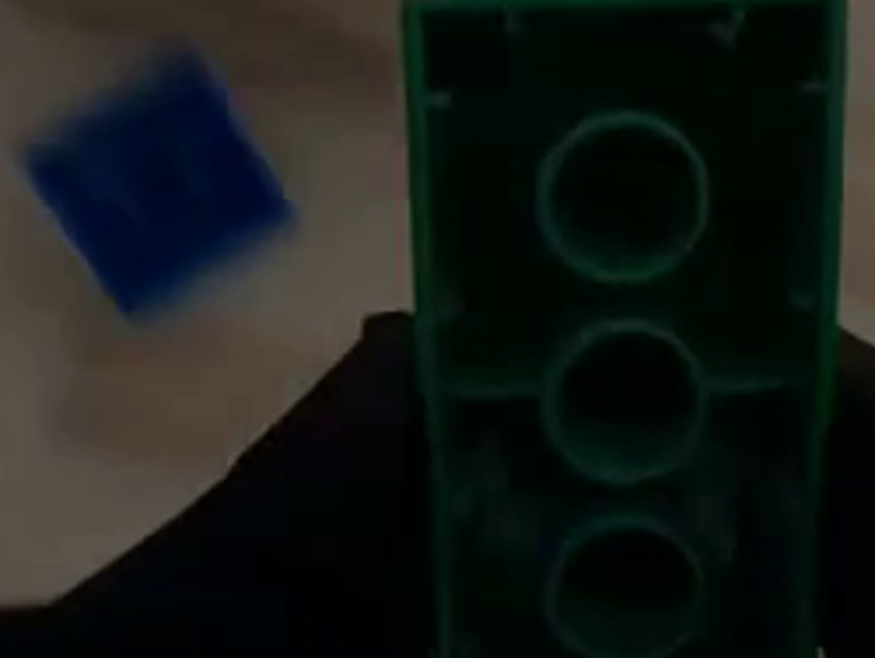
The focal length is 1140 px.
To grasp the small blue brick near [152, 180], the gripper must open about 3.1 centimetres.
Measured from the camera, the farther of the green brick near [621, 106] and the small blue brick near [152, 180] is the small blue brick.
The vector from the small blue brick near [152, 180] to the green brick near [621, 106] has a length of 11.8 centimetres.
